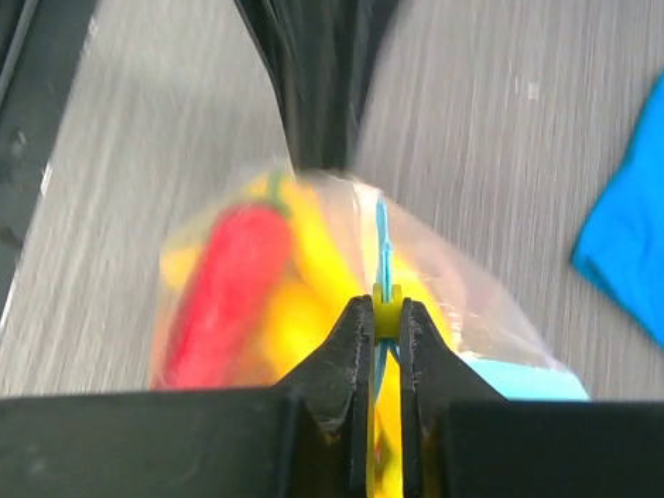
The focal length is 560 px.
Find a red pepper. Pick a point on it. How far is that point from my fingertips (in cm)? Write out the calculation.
Where the fingertips would meet: pixel (390, 315), depth ≈ 14.9 cm
Red pepper: pixel (246, 256), depth ≈ 21.5 cm
Ahead = object depth - fingertip depth = 21.5 - 14.9 = 6.6 cm
Right of the fingertips ≈ -5.7 cm
Down from the fingertips ≈ -1.5 cm
Total distance = √(ahead² + right² + down²) = √(6.6² + (-5.7)² + (-1.5)²) = 8.8 cm
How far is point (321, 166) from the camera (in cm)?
15.5
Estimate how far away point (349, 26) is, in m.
0.125
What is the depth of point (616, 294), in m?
0.462
